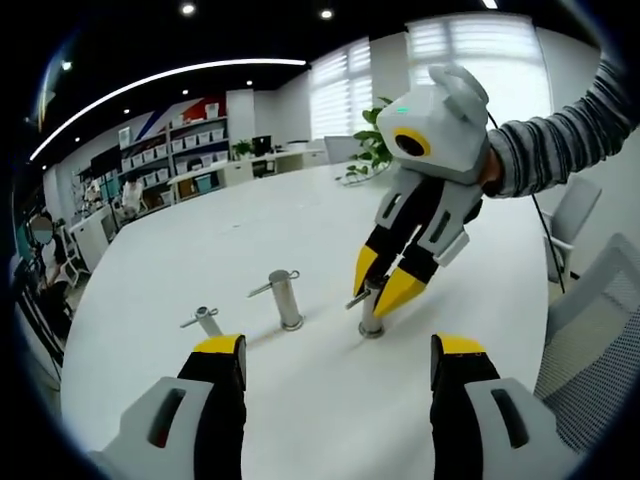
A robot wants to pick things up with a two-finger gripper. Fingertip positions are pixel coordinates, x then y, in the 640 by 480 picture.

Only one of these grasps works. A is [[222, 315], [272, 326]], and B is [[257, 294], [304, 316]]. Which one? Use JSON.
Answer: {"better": "B", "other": "slips"}

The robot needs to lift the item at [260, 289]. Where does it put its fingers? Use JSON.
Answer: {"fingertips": [[257, 298], [309, 304]]}

